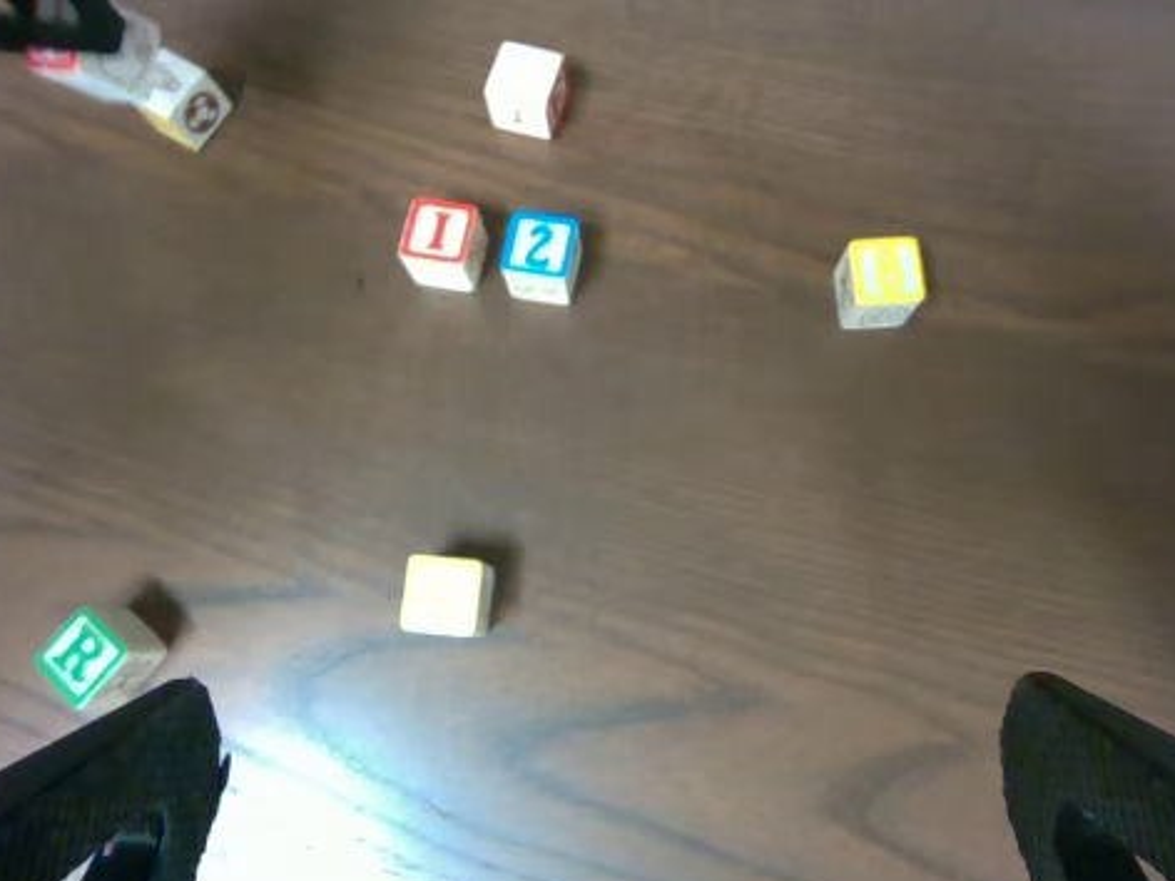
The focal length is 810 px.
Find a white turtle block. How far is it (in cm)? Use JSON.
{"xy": [441, 237], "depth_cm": 36.0}
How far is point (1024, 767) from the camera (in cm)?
8.9
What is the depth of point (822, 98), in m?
0.402
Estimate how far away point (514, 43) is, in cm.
42.0
